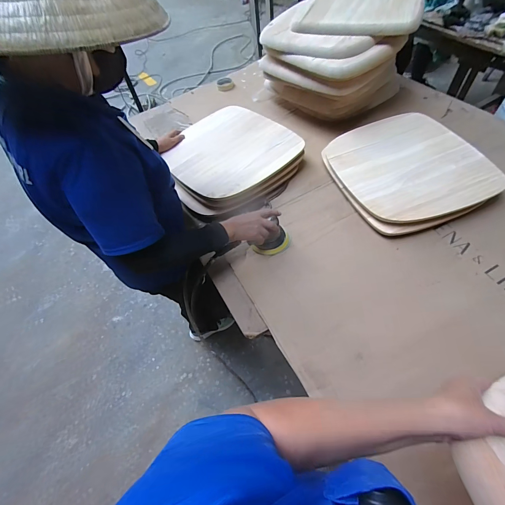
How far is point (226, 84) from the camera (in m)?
1.409
